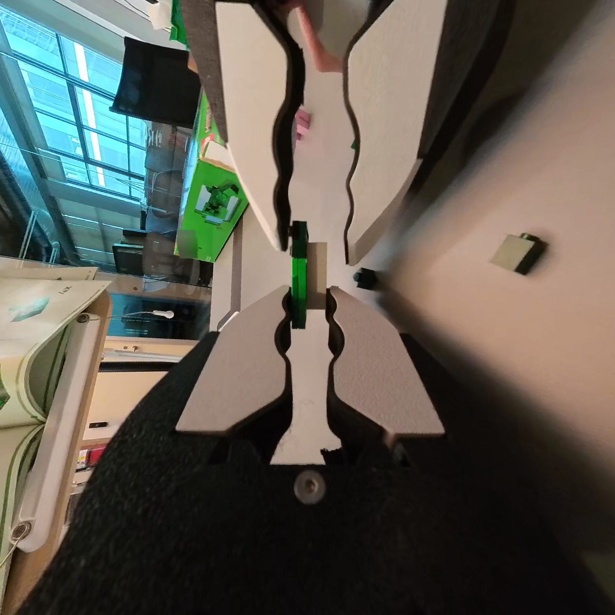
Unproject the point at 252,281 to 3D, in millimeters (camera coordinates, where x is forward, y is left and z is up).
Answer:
(319, 68, 32)

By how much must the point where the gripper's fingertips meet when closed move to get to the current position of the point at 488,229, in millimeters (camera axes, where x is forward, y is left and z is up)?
(-50, -66, 20)

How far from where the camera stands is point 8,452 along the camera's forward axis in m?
0.216

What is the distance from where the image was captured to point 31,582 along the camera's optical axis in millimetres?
203

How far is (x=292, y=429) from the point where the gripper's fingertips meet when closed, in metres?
0.114

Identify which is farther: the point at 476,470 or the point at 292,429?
the point at 292,429

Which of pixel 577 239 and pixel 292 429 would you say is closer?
pixel 577 239

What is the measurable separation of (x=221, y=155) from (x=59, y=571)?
12.57 inches

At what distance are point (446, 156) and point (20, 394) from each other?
1.152 ft

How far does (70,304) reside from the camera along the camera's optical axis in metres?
0.288

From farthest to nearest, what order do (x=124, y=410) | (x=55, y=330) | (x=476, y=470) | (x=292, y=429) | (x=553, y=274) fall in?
(x=124, y=410) > (x=55, y=330) > (x=292, y=429) > (x=553, y=274) > (x=476, y=470)

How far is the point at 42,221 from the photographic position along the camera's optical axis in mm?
4520

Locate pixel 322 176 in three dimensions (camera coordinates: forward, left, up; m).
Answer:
(0.202, -0.012, 0.103)

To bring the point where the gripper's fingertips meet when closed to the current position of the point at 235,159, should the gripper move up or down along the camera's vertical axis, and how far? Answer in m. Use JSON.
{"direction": "up", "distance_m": 0.055}

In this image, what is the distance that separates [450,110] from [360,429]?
0.442 ft

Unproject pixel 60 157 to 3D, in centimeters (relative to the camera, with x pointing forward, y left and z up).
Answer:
(431.8, 413.0, 251.6)

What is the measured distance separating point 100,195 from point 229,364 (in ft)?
21.312

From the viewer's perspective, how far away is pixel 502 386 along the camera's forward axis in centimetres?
8.5

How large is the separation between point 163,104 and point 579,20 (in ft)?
4.727

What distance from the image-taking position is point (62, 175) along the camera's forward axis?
4.480m

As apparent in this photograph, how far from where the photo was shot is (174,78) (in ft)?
3.700

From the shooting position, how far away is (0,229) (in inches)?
149.52

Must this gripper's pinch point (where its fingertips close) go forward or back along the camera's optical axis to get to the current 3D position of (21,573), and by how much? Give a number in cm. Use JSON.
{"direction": "forward", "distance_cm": 5.7}

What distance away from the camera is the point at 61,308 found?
28.1 centimetres

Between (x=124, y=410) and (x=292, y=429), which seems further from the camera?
(x=124, y=410)

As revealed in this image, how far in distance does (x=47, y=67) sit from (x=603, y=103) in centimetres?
556.4

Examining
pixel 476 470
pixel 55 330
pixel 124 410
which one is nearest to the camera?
pixel 476 470
